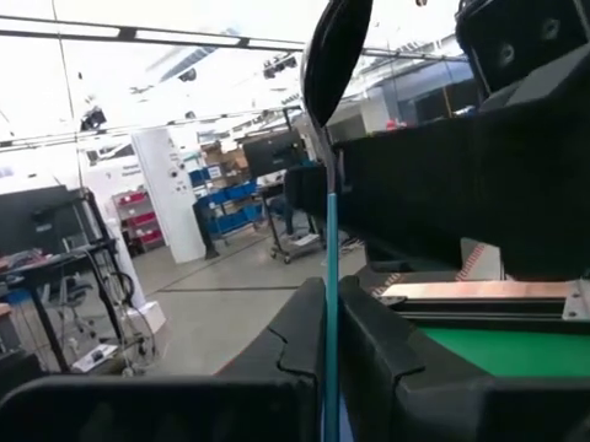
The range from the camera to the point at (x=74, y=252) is 294.7 centimeters.
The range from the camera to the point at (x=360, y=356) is 7.5 centimeters.
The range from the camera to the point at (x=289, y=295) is 354.4 centimeters.
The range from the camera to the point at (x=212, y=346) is 293.6 centimeters.
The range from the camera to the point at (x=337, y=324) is 9.0 centimeters.
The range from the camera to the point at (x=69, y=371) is 274.3 centimeters.
